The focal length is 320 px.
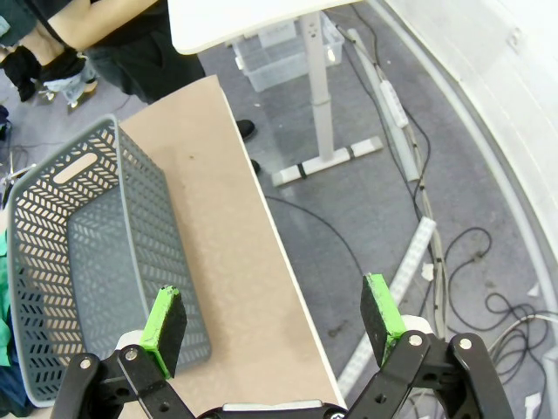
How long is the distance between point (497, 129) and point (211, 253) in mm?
1339

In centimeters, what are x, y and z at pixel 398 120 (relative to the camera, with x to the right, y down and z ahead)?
(54.5, -43.7, 133.3)

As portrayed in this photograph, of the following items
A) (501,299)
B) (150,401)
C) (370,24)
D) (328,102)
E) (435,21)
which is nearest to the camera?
(150,401)

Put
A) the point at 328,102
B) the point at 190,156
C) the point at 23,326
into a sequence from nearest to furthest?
the point at 23,326
the point at 190,156
the point at 328,102

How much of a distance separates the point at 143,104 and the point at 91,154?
4.918 ft

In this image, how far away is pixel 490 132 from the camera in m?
1.179

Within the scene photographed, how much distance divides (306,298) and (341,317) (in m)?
0.157

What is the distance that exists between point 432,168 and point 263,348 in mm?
1212

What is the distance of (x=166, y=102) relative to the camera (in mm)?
472

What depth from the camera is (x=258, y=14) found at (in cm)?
51.0

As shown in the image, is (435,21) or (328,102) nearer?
(328,102)

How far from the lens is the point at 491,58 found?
94.1 centimetres

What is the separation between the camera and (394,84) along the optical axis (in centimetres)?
142.4

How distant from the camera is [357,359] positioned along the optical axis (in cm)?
110.7

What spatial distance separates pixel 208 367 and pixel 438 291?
105.7cm

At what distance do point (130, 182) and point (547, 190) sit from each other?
1.335m

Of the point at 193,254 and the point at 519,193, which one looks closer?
the point at 193,254

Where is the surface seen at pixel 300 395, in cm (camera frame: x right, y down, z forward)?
(2.4, 19.5, 30.9)

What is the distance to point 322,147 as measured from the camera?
1221 mm

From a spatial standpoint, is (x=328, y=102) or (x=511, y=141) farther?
(x=511, y=141)

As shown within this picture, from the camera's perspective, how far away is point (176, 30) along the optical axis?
0.544m

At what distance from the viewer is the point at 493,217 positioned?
3.738 ft

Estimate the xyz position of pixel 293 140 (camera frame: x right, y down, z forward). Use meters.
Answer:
(0.070, -0.351, 1.441)
